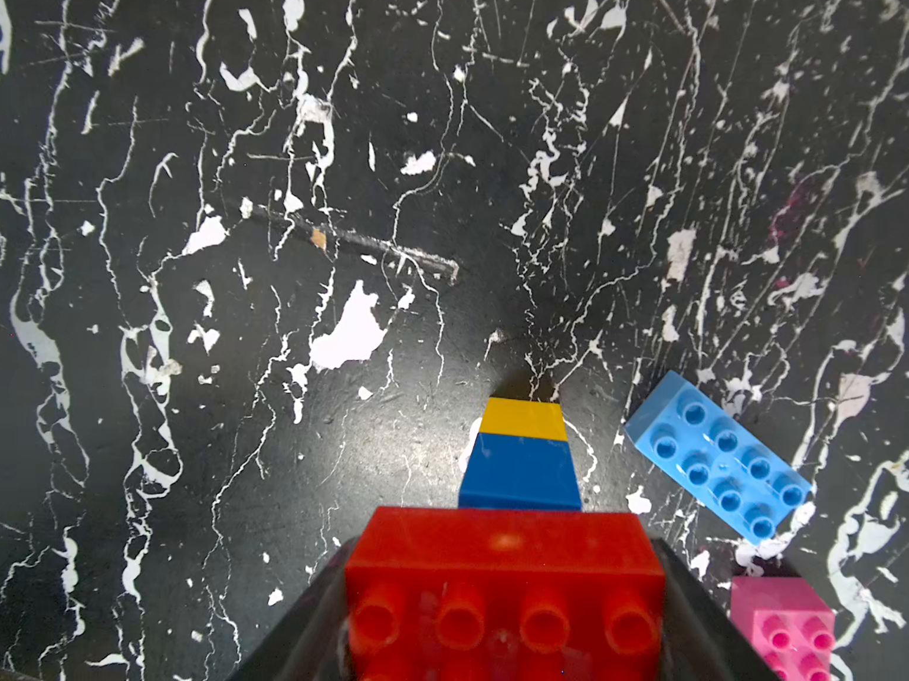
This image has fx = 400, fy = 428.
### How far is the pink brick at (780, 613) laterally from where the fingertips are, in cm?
11.0 to the right

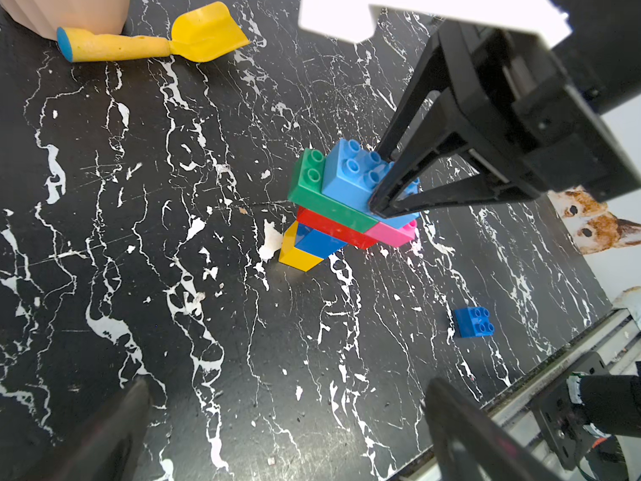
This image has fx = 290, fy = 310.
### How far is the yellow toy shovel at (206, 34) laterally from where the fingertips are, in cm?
10.1 to the left

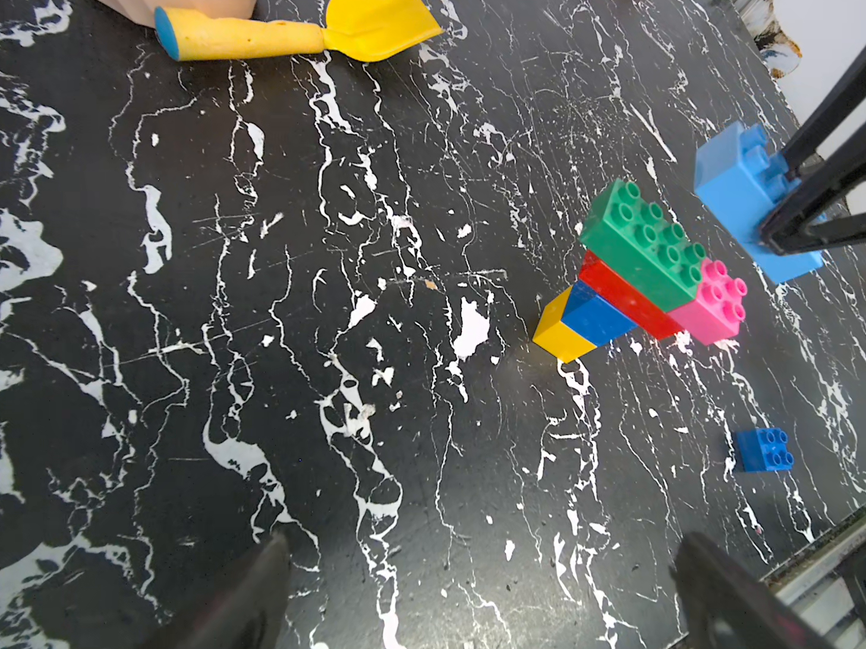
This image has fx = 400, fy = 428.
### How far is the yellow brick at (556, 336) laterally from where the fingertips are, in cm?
4.8 to the right

